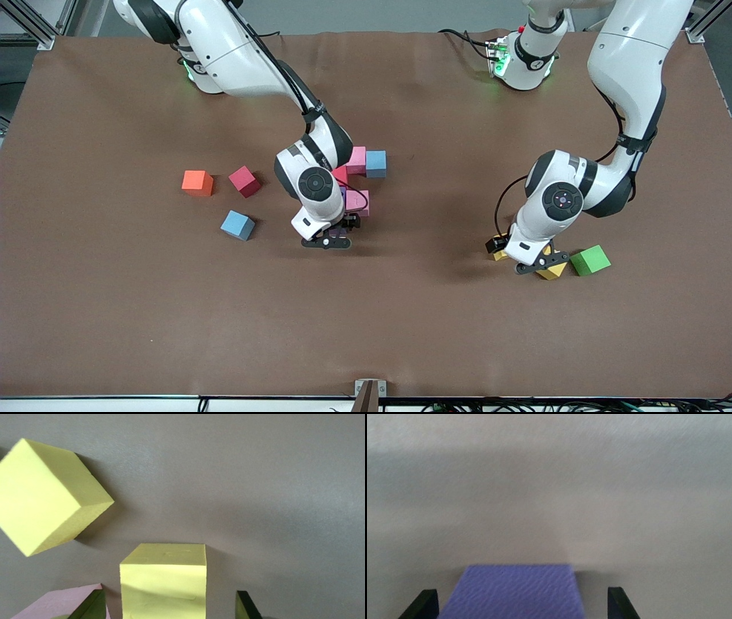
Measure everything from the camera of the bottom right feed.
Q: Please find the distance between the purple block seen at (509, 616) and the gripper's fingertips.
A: Roughly 41 millimetres.
